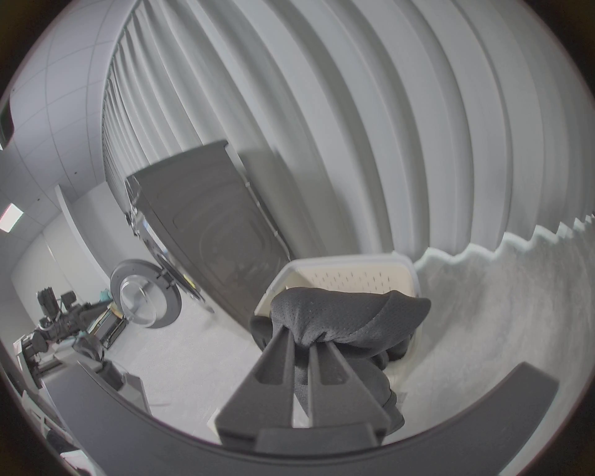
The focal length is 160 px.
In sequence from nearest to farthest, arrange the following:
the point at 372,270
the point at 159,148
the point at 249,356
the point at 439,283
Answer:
1. the point at 372,270
2. the point at 439,283
3. the point at 249,356
4. the point at 159,148

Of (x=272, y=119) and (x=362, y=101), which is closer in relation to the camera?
(x=362, y=101)

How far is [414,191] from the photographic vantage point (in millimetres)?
513

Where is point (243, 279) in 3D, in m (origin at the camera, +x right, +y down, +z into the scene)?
(-0.203, 0.158, 0.573)

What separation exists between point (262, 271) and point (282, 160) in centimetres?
48.2

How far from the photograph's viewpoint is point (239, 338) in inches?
30.89

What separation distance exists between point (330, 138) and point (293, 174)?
8.38 inches

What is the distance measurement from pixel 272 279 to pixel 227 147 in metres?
0.598

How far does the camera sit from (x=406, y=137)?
1.400 feet

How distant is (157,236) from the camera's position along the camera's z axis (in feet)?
1.177

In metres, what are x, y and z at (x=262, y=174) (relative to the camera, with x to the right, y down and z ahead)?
(-0.176, -0.307, 0.743)

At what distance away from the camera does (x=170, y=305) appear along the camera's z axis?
0.734 metres

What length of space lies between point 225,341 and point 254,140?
43.51 inches

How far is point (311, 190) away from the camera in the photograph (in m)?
0.705

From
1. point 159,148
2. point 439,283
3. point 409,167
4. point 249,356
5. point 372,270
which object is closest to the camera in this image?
point 372,270

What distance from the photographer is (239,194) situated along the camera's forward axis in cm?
60.6

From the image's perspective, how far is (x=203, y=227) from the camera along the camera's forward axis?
0.474m

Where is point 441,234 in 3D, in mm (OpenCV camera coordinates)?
(619, -12, 556)

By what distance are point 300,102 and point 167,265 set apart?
996mm

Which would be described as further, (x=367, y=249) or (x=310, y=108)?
(x=367, y=249)

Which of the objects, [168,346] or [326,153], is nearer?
[326,153]

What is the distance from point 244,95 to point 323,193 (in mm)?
608

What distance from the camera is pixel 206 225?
482 mm
